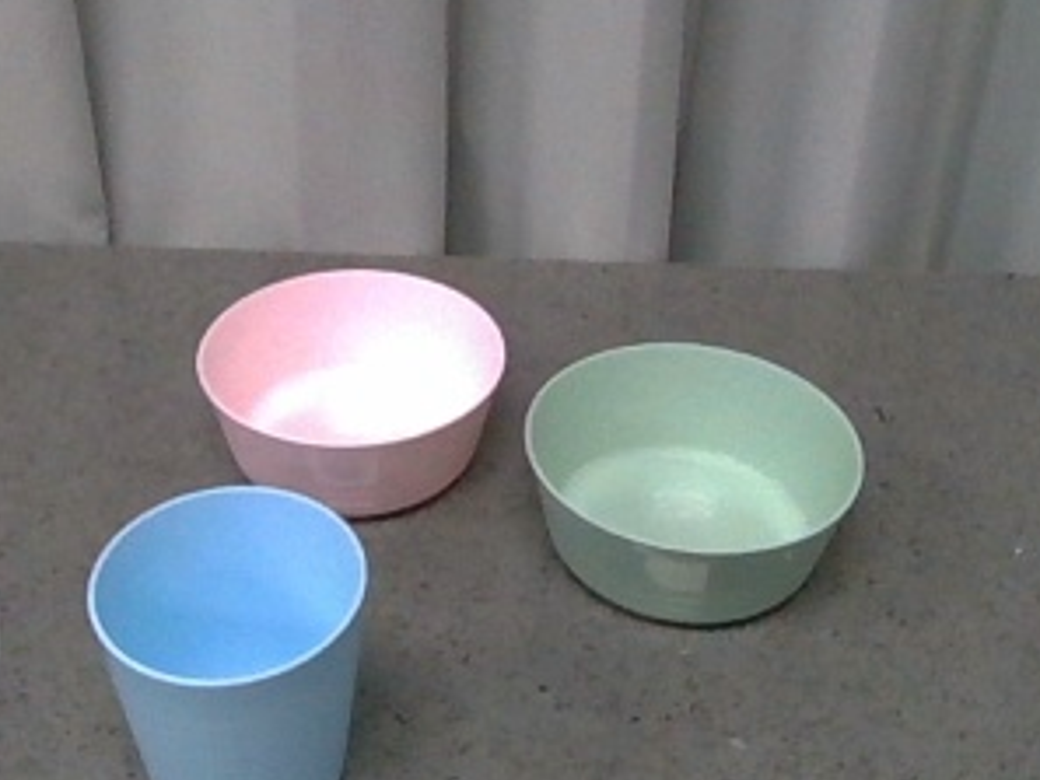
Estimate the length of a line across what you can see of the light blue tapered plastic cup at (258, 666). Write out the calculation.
Real size ≈ 6.5 cm
Edge pixels: (110, 666), (355, 666)
Apparent size = 355 − 110 = 245 px
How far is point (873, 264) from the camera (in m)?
0.72
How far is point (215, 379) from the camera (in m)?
0.54
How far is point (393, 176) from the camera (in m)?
0.69
